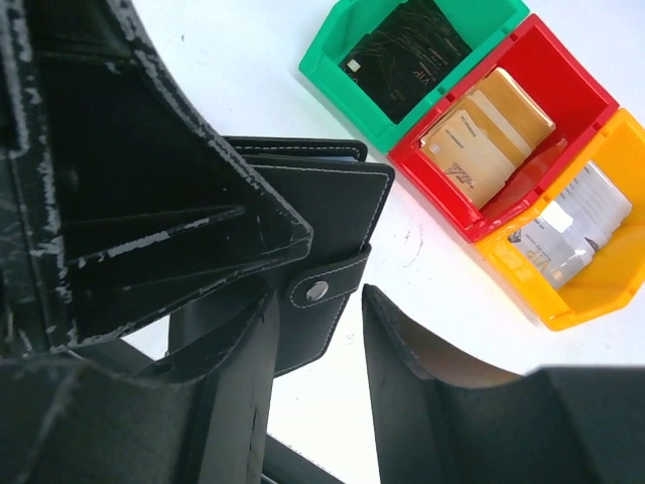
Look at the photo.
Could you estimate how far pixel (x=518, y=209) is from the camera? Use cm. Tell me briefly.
The depth of pixel (x=518, y=209) is 34.4 cm.

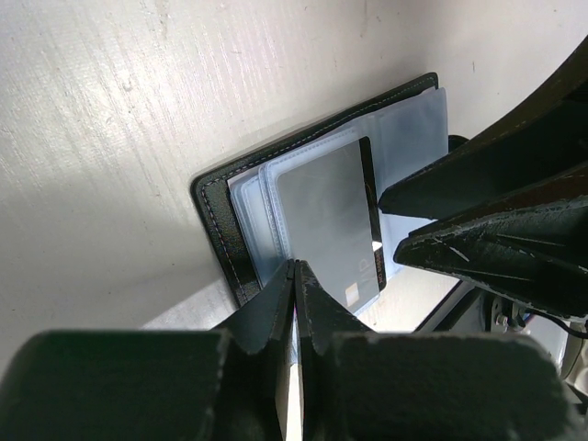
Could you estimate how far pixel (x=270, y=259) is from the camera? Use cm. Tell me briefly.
The depth of pixel (x=270, y=259) is 15.1 cm.

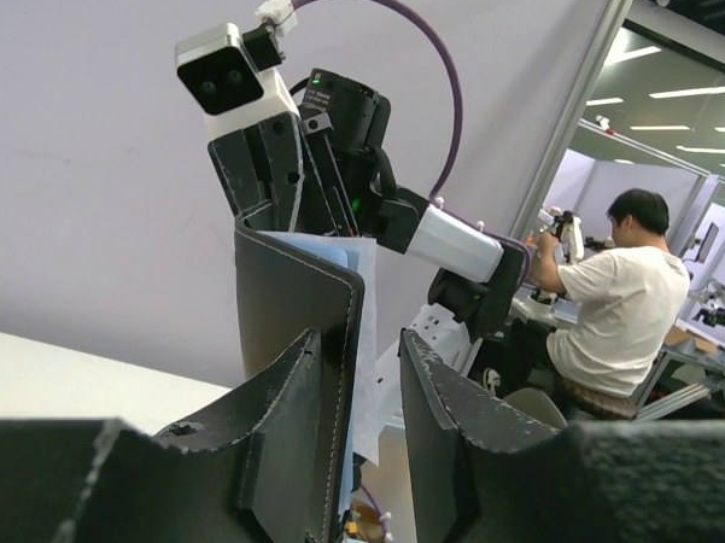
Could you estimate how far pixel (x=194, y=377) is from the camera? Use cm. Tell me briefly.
The depth of pixel (x=194, y=377) is 86.5 cm.

